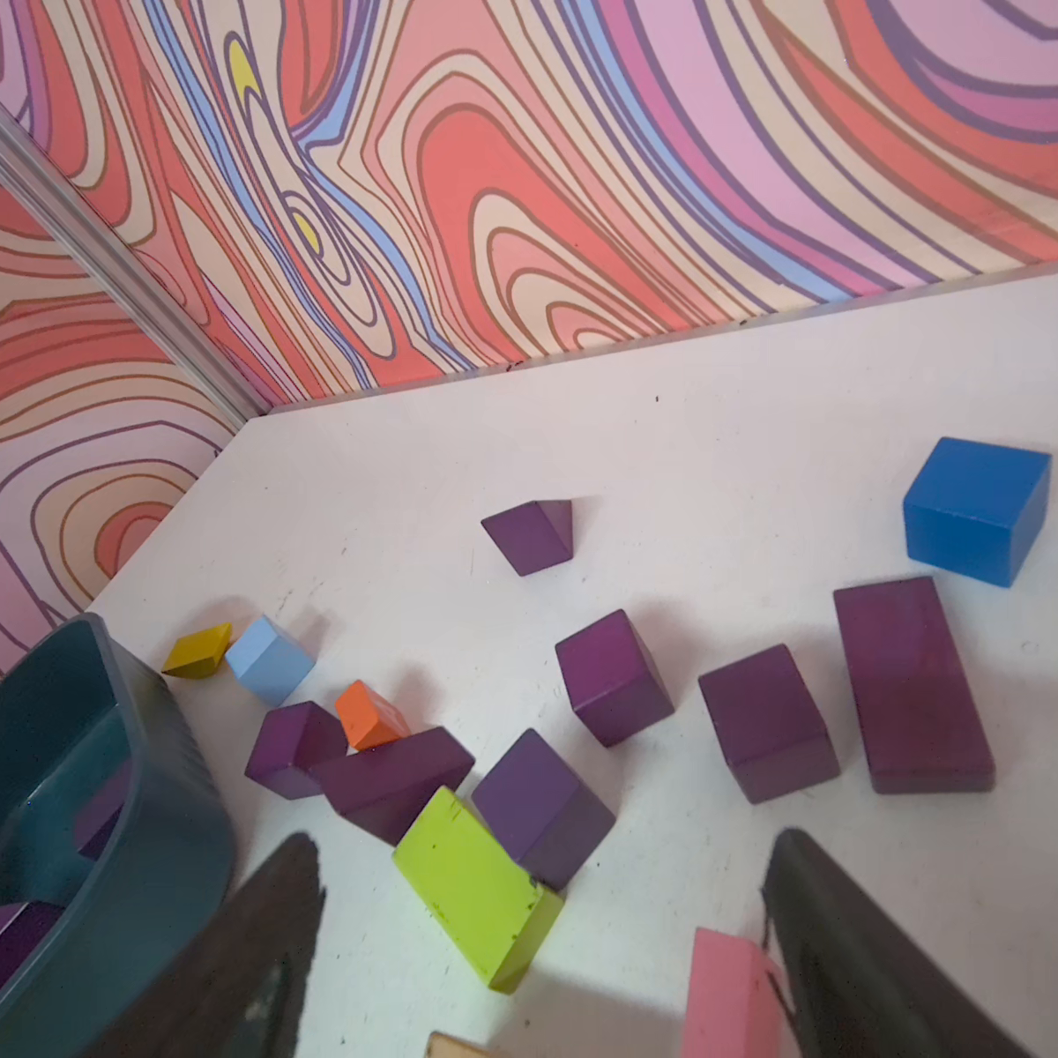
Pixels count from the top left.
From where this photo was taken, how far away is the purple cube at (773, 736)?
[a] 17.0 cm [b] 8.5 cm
a
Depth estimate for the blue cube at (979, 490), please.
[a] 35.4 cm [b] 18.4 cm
b
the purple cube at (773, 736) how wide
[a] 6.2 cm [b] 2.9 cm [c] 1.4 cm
b
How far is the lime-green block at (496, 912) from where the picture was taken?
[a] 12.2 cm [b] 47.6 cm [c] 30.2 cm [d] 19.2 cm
d
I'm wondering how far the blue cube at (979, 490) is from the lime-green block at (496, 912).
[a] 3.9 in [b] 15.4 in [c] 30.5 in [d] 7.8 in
d
